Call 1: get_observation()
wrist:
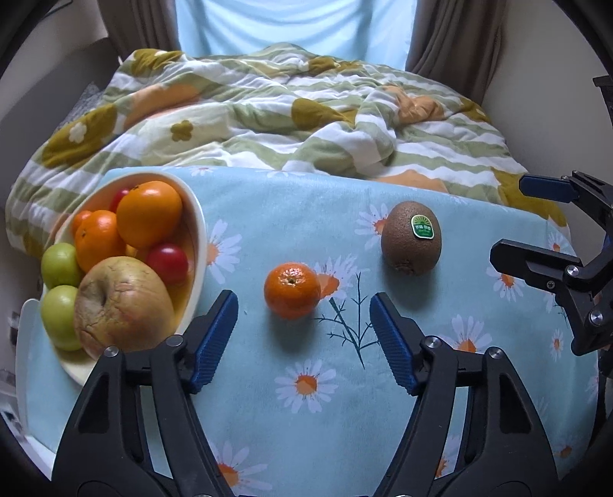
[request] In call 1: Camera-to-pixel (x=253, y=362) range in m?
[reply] ~0.142 meters.
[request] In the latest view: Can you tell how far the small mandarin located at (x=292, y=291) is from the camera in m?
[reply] ~0.139 meters.
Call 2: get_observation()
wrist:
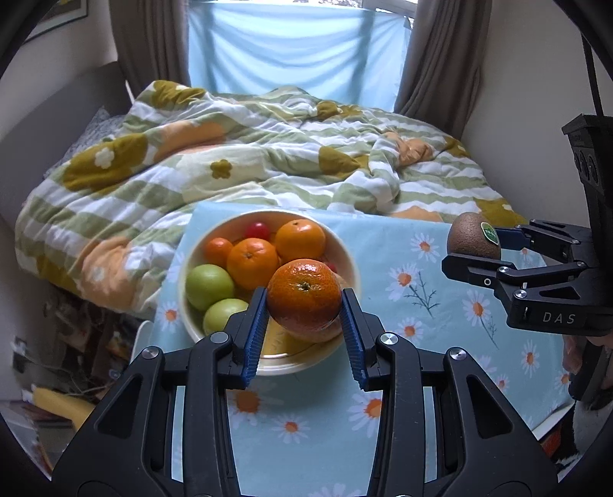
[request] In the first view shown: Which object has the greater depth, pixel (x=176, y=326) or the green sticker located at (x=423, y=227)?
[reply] The green sticker located at (x=423, y=227).
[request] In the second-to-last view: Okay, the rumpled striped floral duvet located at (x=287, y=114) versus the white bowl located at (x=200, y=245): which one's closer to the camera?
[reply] The white bowl.
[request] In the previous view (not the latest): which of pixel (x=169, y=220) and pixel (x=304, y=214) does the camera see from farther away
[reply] Pixel (x=304, y=214).
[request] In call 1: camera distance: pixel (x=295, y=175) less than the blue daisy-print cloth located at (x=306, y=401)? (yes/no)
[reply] No.
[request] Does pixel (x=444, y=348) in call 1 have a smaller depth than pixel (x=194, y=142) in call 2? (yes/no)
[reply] Yes.
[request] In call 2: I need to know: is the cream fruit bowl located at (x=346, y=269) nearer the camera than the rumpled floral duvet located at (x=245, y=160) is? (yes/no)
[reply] Yes.
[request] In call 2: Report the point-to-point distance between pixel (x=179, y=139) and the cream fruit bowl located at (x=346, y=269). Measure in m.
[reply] ~0.712 meters.
